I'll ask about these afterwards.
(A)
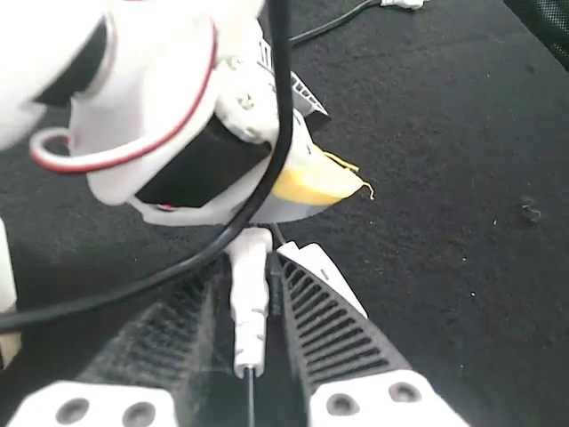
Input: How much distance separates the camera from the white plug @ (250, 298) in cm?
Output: about 12 centimetres
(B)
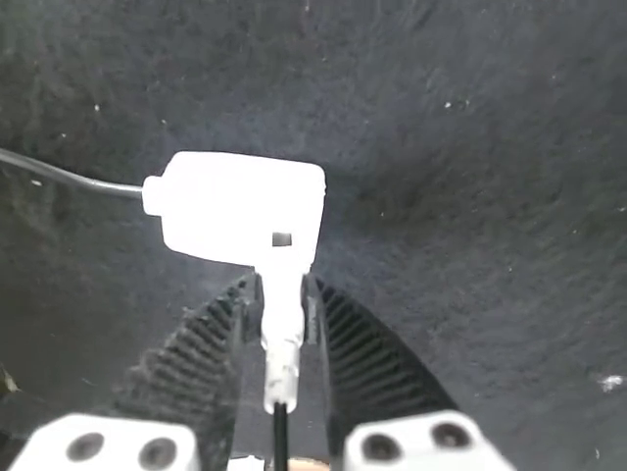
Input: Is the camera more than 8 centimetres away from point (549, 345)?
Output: yes
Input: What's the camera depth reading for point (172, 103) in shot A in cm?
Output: about 9 centimetres
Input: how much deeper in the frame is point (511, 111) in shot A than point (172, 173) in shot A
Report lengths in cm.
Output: about 25 centimetres
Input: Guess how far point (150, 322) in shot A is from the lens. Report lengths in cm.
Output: about 9 centimetres
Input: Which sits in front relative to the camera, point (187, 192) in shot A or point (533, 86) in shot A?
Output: point (187, 192) in shot A
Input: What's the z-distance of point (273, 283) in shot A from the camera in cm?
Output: about 12 centimetres
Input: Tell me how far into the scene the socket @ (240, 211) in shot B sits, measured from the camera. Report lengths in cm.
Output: about 13 centimetres
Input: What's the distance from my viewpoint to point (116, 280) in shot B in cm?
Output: about 18 centimetres
